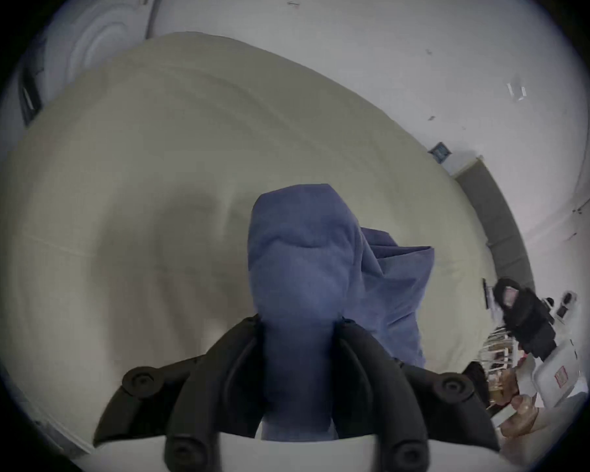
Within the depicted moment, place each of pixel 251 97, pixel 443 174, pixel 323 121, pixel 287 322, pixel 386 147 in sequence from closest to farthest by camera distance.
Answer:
1. pixel 287 322
2. pixel 251 97
3. pixel 323 121
4. pixel 386 147
5. pixel 443 174

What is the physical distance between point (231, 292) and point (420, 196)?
1.552 feet

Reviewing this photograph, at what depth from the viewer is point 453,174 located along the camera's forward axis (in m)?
1.118

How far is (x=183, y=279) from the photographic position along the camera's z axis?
120 mm

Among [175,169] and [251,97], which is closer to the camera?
[175,169]

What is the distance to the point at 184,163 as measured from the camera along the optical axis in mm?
154

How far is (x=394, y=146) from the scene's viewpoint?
0.483 m

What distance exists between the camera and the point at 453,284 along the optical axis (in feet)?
1.052

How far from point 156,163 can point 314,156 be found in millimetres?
199

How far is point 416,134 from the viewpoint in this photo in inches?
35.24

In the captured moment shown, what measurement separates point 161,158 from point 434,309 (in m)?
0.437

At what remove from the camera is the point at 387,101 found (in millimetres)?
742

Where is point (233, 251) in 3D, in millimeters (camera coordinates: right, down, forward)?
(-50, 13, 146)

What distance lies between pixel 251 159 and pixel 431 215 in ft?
1.456

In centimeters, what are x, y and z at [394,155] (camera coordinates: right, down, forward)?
(27.2, -22.3, 43.3)

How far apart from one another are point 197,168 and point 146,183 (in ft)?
0.172

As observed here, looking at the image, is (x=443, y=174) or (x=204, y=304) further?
(x=443, y=174)

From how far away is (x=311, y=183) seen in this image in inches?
8.57

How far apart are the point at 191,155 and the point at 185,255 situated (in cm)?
10.5

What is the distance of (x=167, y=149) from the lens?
15.0 centimetres

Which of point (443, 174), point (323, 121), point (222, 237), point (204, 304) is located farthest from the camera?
point (443, 174)

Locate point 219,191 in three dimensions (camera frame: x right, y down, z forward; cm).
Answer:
(-7.0, -4.1, 16.0)

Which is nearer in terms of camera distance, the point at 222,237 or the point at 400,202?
the point at 222,237
